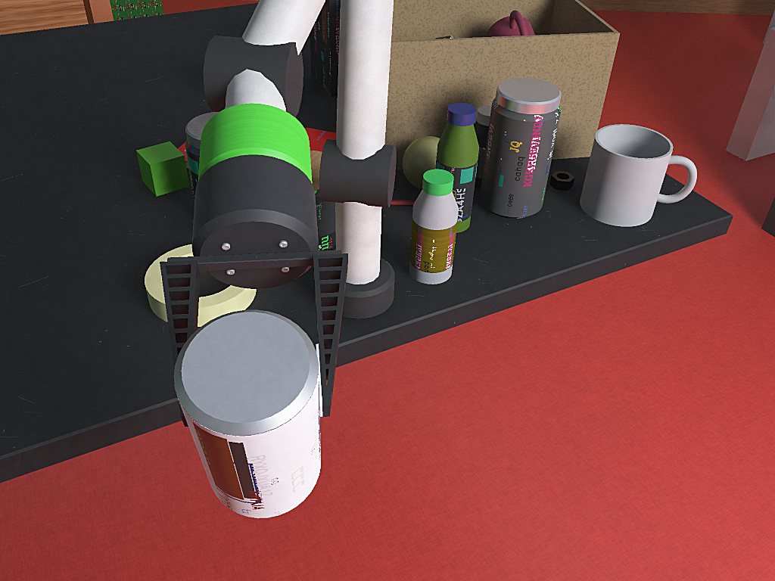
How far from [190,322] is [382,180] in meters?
0.26

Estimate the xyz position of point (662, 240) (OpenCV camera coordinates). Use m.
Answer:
(0.323, -0.058, 0.838)

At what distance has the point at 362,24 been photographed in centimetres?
56.9

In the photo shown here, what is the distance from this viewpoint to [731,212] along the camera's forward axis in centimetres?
224.1

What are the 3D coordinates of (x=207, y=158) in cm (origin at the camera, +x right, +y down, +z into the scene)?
(-11.4, -8.4, 45.2)

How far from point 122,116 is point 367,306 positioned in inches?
22.54

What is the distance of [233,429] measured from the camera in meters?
0.31

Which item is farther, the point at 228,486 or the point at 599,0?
the point at 599,0

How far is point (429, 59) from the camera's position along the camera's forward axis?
2.801ft

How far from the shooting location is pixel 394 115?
89.1 cm

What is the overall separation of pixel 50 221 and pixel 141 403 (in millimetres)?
328

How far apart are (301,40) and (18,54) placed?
0.91 meters

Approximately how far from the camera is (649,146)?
0.86 metres

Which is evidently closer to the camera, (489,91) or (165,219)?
(165,219)

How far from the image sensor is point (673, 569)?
50.66 inches

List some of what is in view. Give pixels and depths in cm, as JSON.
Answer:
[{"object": "jar", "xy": [520, 147], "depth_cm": 79.2}, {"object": "bottle", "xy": [434, 229], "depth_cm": 71.1}]

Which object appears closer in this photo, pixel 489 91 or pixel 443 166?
pixel 443 166

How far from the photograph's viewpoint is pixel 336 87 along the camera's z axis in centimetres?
110.8
